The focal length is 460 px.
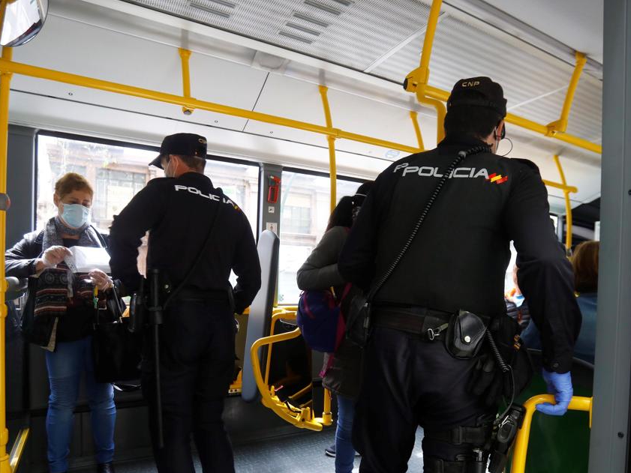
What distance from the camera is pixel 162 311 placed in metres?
2.23

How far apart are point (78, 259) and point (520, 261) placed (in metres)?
2.41

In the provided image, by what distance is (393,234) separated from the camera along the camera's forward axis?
5.22 ft

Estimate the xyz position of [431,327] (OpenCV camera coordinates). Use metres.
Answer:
(0.37, 0.29, 1.44)

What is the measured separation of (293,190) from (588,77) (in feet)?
9.06

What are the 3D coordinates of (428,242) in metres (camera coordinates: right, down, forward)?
(0.38, 0.02, 1.49)

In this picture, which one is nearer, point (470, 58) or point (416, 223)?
point (416, 223)

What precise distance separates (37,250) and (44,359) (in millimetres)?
994

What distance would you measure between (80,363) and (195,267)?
1.08m

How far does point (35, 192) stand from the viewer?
3.63 meters

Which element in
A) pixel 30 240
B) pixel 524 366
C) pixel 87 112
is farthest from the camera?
pixel 87 112

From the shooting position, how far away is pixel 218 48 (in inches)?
114

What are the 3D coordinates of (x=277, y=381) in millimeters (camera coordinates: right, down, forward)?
(-291, 1154, 3661)

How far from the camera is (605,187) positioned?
3.90 feet

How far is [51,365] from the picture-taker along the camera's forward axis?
269 cm

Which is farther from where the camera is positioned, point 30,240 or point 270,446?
point 270,446

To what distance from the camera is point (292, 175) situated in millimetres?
4715

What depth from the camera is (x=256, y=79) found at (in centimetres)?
321

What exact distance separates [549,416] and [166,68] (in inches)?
114

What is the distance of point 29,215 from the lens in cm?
357

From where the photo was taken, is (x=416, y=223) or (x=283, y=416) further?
(x=283, y=416)

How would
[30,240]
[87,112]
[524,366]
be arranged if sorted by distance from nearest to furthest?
[524,366] < [30,240] < [87,112]

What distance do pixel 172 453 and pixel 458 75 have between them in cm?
291
